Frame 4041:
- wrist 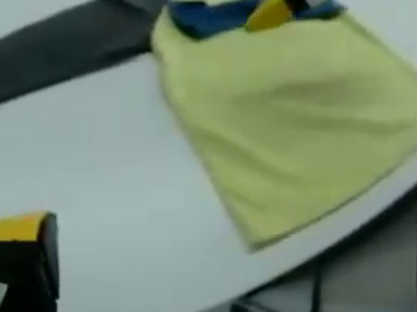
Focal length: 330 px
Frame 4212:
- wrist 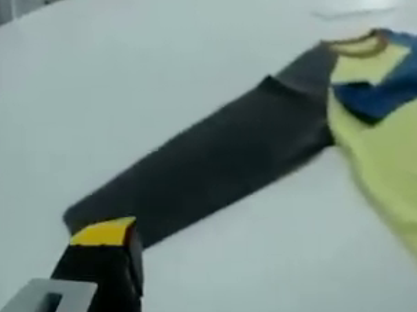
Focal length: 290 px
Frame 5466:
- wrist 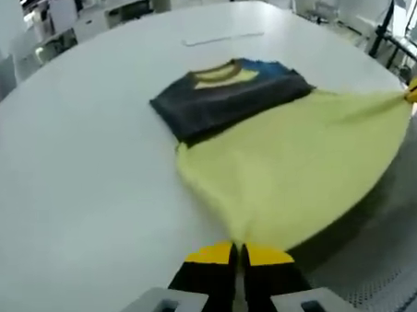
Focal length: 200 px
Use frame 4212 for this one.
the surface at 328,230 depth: 0.24 meters
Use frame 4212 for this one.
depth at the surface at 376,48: 0.41 meters
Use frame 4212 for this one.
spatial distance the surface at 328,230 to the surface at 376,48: 0.35 meters
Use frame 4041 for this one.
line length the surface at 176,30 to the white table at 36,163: 0.24 meters
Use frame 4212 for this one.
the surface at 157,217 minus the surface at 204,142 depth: -0.05 meters
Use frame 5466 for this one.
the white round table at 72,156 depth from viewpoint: 0.33 meters
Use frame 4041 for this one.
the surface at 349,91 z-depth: 0.37 meters
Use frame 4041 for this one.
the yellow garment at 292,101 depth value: 0.35 meters
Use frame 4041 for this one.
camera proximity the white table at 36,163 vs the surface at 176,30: the white table at 36,163
